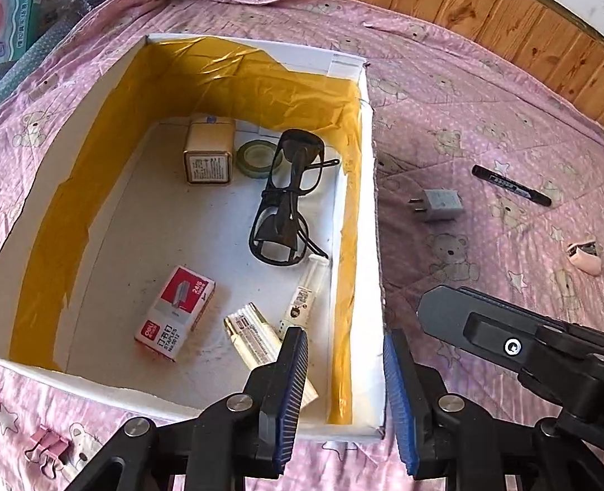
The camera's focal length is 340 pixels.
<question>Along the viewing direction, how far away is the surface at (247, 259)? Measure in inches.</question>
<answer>about 11.7 inches</answer>
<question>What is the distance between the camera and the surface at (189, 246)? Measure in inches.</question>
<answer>about 11.6 inches</answer>
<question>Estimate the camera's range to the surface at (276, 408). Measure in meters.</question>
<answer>about 0.077 meters</answer>
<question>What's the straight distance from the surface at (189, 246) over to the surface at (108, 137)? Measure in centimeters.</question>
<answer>about 12.7 centimeters</answer>
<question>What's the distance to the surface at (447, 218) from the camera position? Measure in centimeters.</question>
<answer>about 34.9 centimeters</answer>
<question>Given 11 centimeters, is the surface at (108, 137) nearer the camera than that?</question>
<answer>nope</answer>
